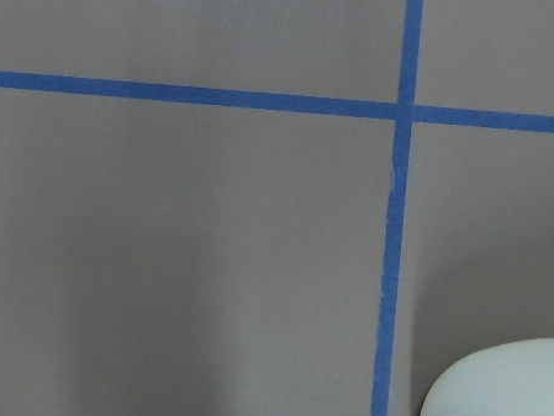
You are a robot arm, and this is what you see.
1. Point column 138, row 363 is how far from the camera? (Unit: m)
0.344 metres
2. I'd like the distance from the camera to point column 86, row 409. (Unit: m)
0.344 metres
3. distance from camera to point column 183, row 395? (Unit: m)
0.347 metres
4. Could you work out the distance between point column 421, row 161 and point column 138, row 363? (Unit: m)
0.208 metres
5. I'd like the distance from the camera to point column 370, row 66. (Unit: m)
0.342 metres
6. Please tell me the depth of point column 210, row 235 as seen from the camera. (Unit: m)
0.343 metres
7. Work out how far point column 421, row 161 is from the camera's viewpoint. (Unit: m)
0.347 metres
